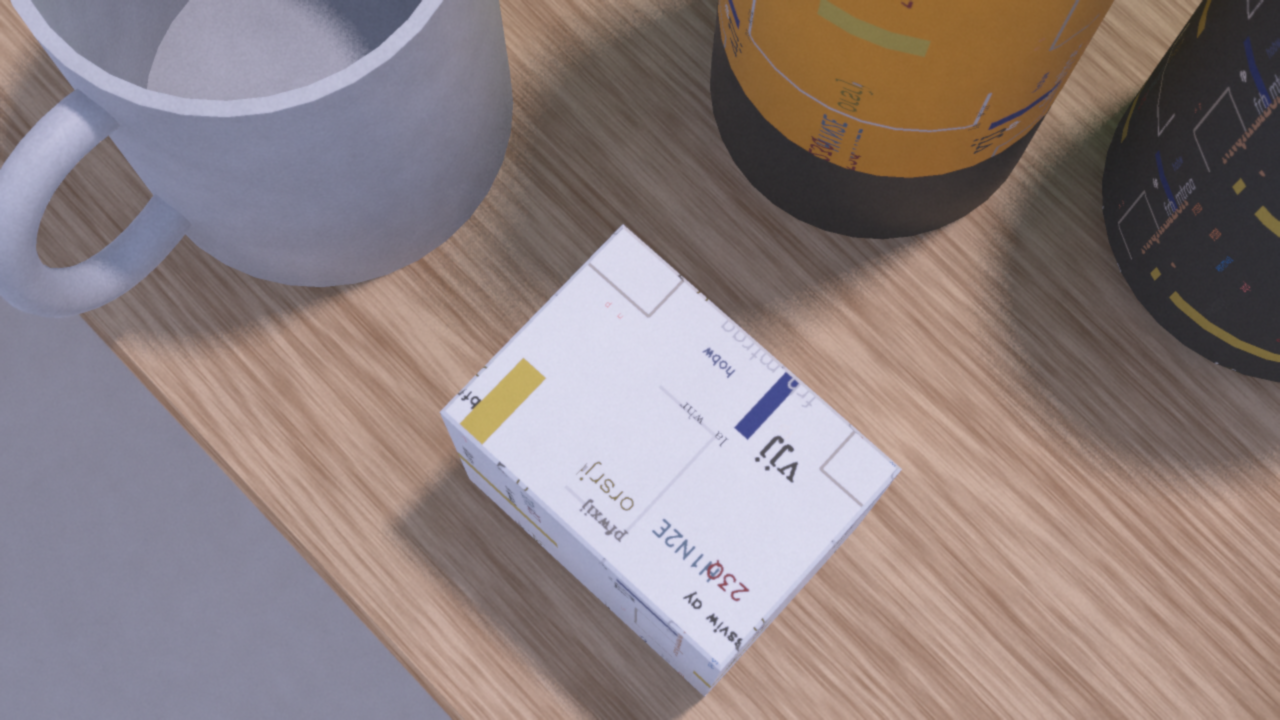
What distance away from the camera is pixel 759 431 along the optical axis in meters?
0.325

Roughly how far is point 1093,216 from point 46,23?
0.229 metres

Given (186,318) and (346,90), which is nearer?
(346,90)

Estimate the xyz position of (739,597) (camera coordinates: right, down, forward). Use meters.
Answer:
(0.018, 0.042, 0.317)

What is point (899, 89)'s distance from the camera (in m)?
0.324

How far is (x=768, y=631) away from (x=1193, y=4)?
179mm

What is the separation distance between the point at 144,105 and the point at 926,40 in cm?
13.4

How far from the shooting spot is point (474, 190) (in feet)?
1.297

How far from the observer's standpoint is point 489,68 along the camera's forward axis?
0.362 m

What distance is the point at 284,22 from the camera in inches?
16.24

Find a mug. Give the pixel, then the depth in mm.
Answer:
(269,162), 326 mm

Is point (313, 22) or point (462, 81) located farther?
point (313, 22)

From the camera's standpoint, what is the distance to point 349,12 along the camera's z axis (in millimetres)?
413

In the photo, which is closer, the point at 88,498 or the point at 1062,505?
the point at 1062,505

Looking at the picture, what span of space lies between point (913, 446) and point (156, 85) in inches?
7.49

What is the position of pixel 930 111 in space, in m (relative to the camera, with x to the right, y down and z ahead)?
(0.054, -0.046, 0.332)

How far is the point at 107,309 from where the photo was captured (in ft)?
1.308

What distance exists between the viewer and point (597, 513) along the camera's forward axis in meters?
0.321
